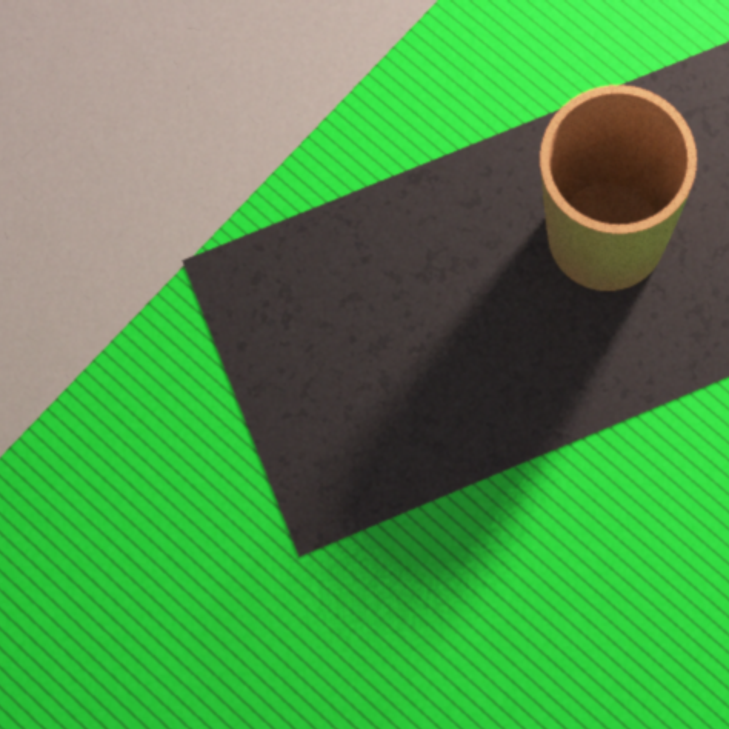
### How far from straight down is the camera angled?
14°

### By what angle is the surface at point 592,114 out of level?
88°

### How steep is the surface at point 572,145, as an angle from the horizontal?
88°

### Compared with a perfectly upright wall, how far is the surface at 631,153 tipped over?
3°

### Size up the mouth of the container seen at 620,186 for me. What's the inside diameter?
7.7 cm

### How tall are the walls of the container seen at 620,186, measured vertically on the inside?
13.8 cm

